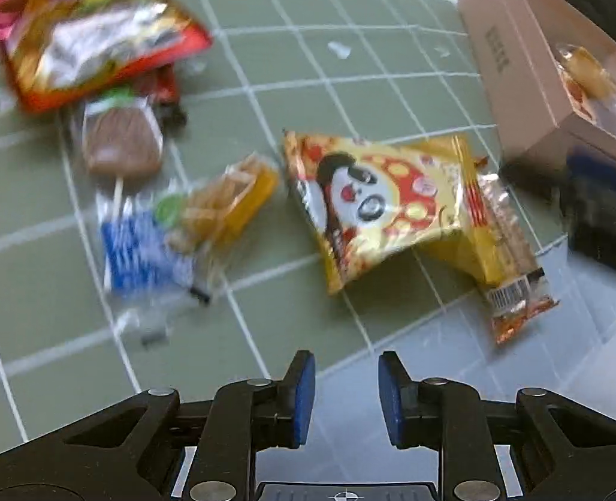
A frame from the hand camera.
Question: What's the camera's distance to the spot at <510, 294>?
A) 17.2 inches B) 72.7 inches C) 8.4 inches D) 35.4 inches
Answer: C)

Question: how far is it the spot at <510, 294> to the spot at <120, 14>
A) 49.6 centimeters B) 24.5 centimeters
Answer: B)

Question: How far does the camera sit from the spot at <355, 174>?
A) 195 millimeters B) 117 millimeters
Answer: A)

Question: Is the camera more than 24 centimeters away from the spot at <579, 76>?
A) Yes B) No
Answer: A)

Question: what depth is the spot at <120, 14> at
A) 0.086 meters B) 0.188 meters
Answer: B)

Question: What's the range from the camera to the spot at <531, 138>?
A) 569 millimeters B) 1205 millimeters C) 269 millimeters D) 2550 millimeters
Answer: C)

